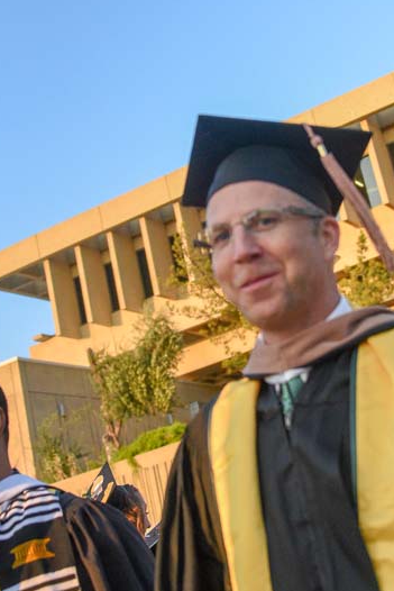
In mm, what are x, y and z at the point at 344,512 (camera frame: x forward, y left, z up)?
(2015, -324, -478)

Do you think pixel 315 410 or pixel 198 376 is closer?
pixel 315 410

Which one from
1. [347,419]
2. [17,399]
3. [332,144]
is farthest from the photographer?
[17,399]

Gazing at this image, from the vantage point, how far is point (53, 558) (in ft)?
11.0

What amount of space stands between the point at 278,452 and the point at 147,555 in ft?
5.11

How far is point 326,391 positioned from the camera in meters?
2.17

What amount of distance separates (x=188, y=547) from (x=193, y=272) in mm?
19461

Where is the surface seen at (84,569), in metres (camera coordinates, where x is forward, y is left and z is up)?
(3.37, 0.41, -1.00)

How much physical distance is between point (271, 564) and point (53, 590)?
142 centimetres

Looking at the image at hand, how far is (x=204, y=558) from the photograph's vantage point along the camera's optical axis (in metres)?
2.32

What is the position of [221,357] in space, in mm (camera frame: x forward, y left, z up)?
(32734, -886, -2232)

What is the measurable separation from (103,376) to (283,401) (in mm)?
21645

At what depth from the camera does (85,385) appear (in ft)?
89.5

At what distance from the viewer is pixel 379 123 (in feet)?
97.3

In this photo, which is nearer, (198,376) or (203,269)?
(203,269)

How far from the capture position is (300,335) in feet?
7.34

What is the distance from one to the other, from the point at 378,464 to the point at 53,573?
1.71 metres

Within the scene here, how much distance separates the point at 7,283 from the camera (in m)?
37.0

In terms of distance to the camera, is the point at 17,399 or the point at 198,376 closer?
the point at 17,399

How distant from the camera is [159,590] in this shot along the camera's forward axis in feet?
7.64

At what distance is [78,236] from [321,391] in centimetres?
3205

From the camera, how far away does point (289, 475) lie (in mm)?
2138

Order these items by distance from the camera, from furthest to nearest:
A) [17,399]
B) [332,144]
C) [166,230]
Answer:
1. [166,230]
2. [17,399]
3. [332,144]
